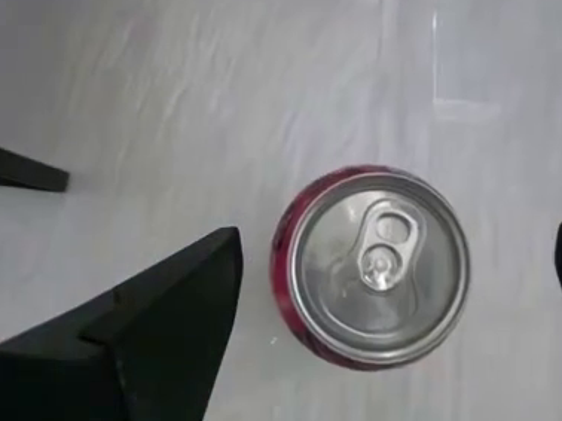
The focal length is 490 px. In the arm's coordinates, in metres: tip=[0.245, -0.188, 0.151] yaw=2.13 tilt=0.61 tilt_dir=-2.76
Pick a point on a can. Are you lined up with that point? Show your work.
Can: at (369, 243)
Where the gripper would land if it went straight down: (367, 269)
Gap right in the picture ≈ 0.000 m
Gap up in the picture ≈ 0.008 m
Picture right, in the arm's axes = (cos(yaw), sin(yaw)) = (cos(2.13), sin(2.13)) = (-0.531, 0.848)
Picture up, in the arm's axes = (-sin(yaw), cos(yaw)) = (-0.848, -0.531)
Move = gap right × picture right + gap up × picture up = 0.000 × (-0.531, 0.848) + 0.008 × (-0.848, -0.531) = (-0.007, -0.004) m
Goal = tip + move = (0.245, -0.188) + (-0.007, -0.004) = (0.238, -0.192) m
Length of the move = √((-0.007)² + (-0.004)²) = 0.008 m
Lined up (within 0.02 m)? 0.008 < 0.02, so yes
